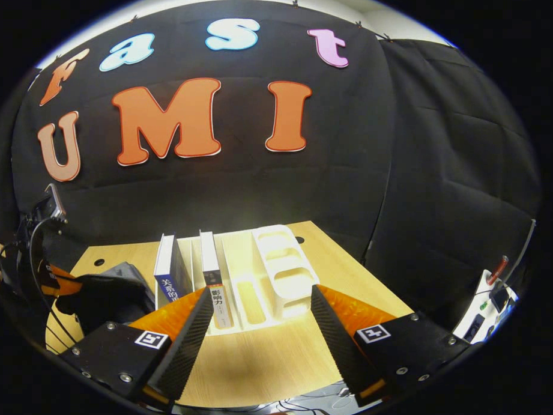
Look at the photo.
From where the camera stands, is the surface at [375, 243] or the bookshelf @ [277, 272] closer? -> The bookshelf @ [277, 272]
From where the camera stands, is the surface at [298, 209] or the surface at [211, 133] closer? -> The surface at [211, 133]
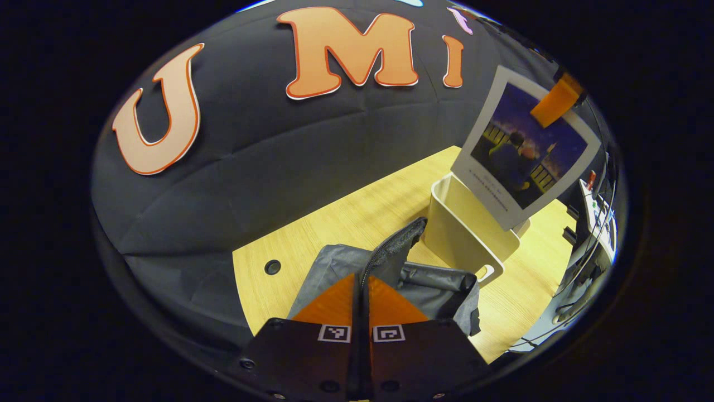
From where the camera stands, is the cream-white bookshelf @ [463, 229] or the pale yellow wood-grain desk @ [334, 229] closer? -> The cream-white bookshelf
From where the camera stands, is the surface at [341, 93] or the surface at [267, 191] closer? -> The surface at [341, 93]
